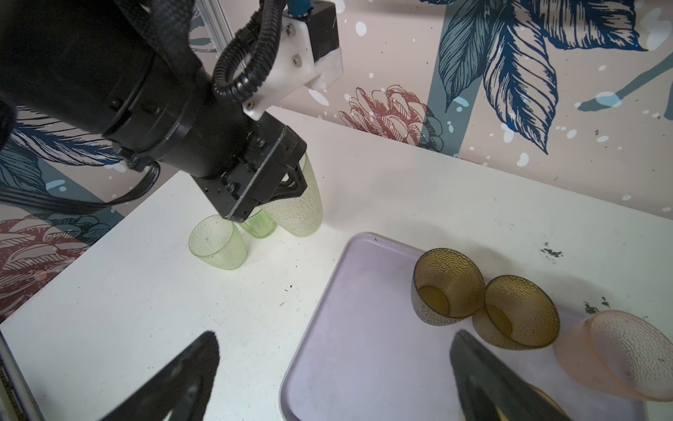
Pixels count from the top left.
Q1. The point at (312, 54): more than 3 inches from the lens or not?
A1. yes

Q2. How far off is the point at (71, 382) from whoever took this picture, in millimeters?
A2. I'd estimate 353 millimeters.

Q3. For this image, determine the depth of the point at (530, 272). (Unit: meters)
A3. Roughly 0.361 meters from the viewpoint.

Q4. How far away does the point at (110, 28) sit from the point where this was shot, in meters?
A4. That's 0.093 meters.

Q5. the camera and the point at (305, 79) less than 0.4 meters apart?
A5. yes

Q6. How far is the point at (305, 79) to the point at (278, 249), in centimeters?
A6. About 32.2 centimeters.

